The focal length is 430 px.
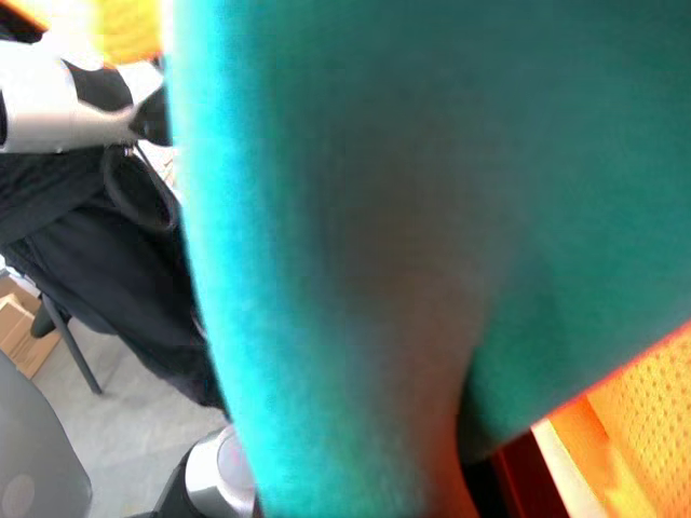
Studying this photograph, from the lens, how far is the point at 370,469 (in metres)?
0.057

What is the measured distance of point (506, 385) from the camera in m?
0.062

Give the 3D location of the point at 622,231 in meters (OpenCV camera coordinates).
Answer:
(0.038, -0.004, 0.057)

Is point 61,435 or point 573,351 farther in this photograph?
point 61,435

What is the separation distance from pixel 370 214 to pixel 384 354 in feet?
0.061

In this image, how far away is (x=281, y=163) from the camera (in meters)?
0.051

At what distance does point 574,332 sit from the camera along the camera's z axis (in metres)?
0.060

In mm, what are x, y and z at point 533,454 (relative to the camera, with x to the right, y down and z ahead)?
(31, 32, 68)

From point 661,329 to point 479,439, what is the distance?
0.102ft

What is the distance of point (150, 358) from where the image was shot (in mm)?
866

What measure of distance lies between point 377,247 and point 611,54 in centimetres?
3.7

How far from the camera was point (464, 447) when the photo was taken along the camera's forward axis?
0.064 meters

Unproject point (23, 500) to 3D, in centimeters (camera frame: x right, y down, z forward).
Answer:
(-13.4, 10.2, 17.9)

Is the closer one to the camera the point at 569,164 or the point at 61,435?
the point at 569,164

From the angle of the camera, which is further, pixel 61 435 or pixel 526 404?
pixel 61 435

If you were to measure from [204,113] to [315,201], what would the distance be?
0.017m

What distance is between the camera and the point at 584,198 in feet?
0.182

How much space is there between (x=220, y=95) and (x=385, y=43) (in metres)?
0.021

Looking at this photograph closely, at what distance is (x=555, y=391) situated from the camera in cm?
6.4

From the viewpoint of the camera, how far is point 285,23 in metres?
0.049
